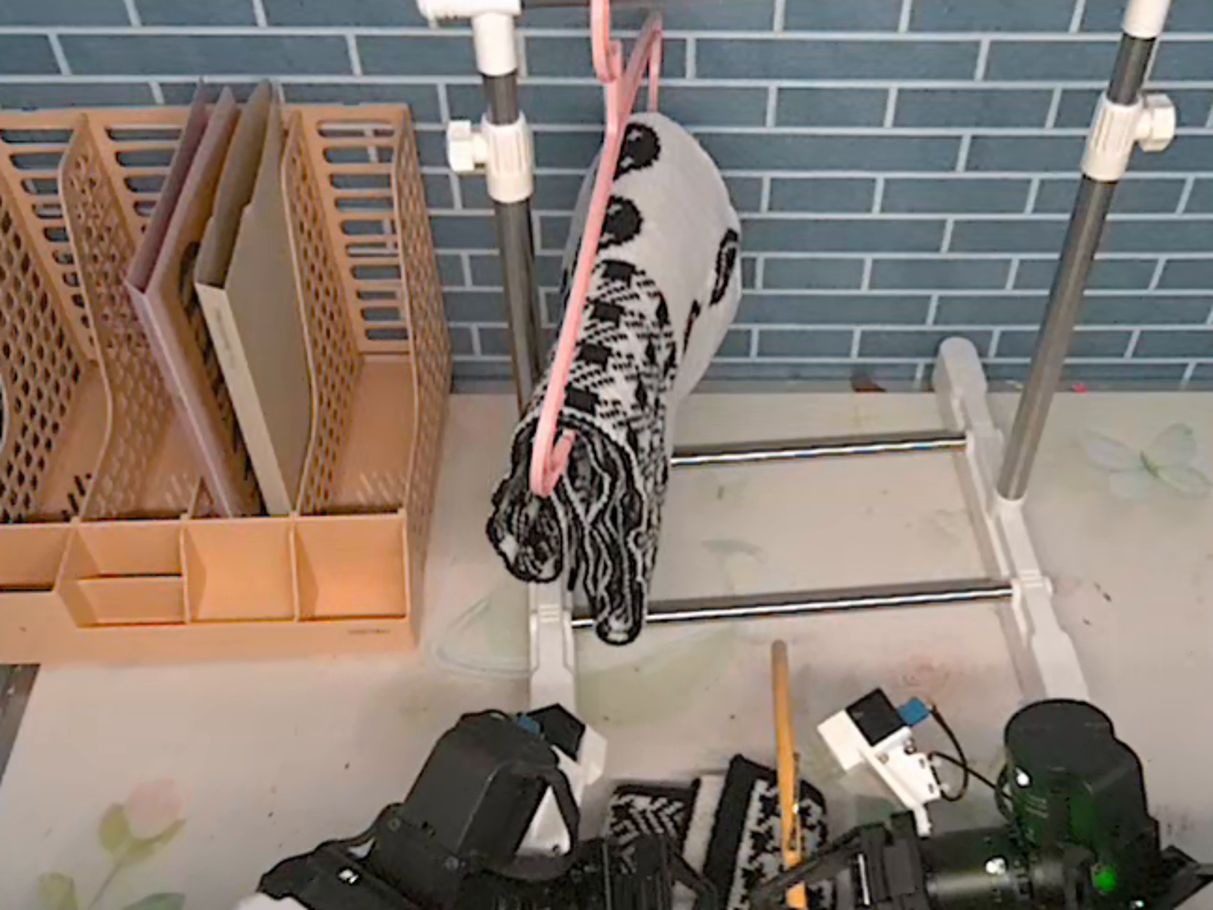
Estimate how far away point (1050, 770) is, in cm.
70.2
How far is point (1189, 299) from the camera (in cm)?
120.2
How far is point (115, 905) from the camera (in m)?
0.92
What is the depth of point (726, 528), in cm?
114.4
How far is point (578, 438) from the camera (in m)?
0.79
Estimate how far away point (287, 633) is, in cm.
102.2
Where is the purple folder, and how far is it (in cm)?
(188, 342), 91.9 cm
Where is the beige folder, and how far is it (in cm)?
(254, 308), 89.4 cm
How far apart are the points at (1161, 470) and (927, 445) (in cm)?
20.6
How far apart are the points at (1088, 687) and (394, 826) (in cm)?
53.5
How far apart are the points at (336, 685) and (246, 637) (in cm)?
7.5
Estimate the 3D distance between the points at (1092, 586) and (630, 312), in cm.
48.8
